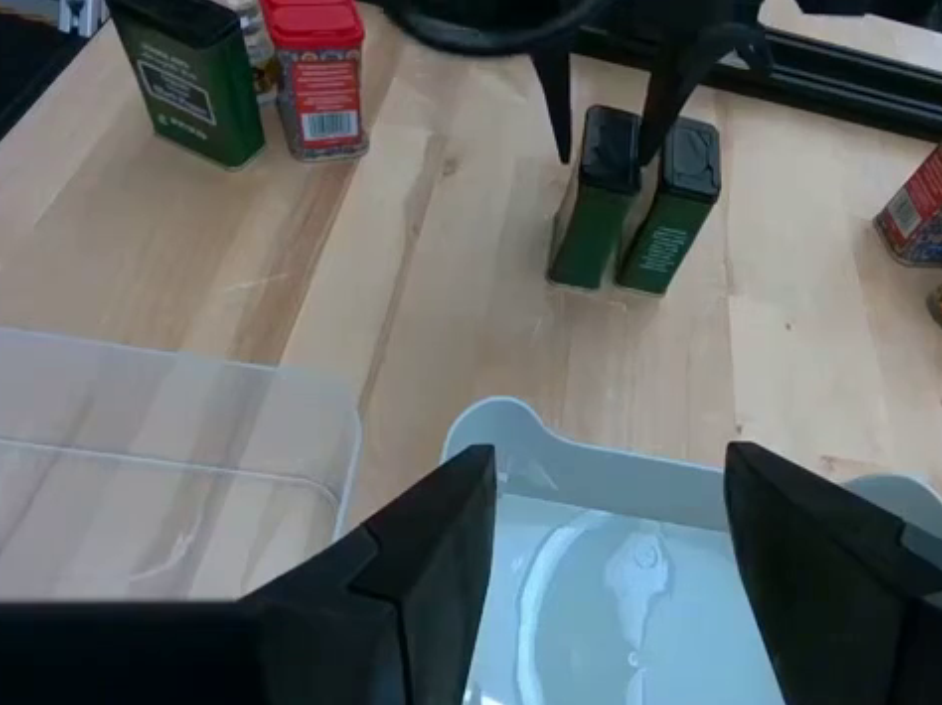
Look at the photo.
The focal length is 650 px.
Measured from the fingertips, the dark green block near (603,193) is 22.2 cm away.
